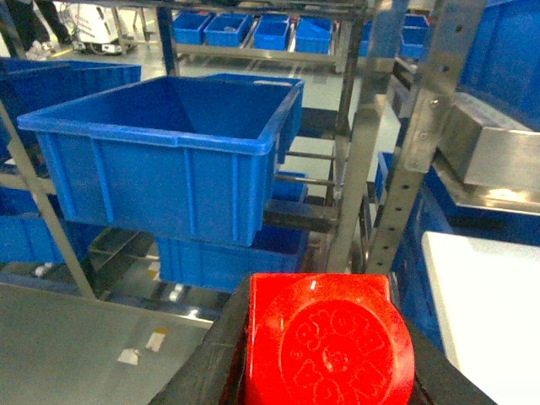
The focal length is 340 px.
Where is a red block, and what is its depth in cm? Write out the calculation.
Pixel: (329, 343)
Edges: (249, 339), (410, 339)
Apparent span = 410 - 249 = 161 px
True span ≈ 3.1 cm
Distance from the camera = focal length · true span / apparent span = 340 · 3.1 / 161 = 6.5 cm
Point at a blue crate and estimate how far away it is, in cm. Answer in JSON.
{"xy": [164, 156], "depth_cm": 45.3}
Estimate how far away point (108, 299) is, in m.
0.96
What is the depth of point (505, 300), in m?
0.41
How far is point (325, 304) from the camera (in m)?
0.07
